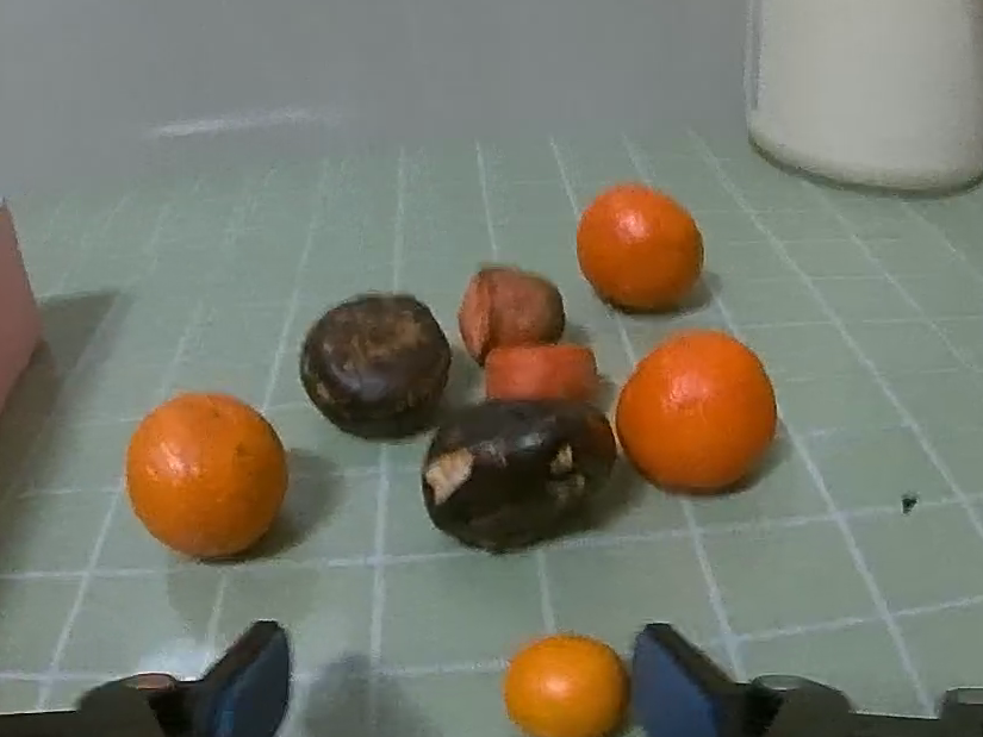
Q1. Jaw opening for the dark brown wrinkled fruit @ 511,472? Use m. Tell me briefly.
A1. Approximately 0.041 meters.

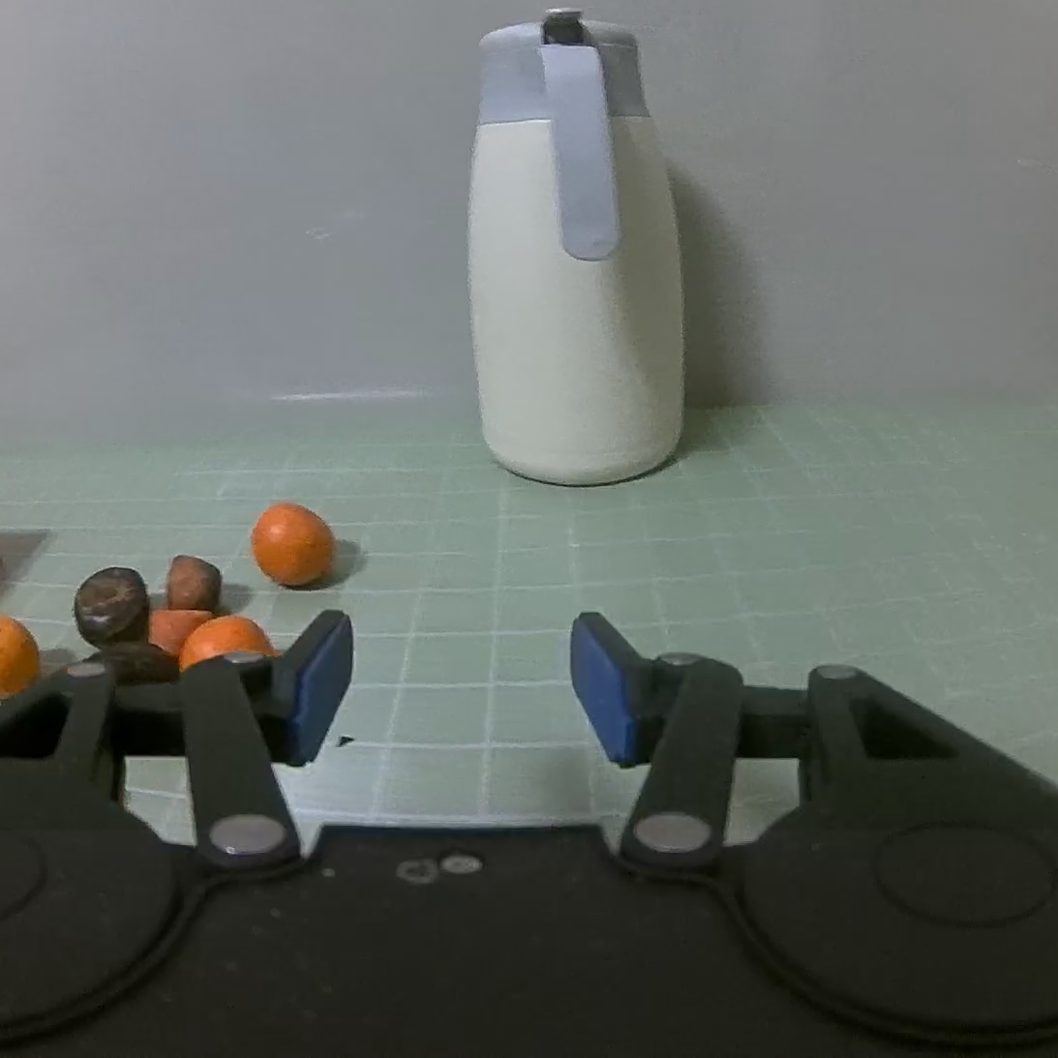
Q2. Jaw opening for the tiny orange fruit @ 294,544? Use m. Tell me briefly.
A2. Approximately 0.042 meters.

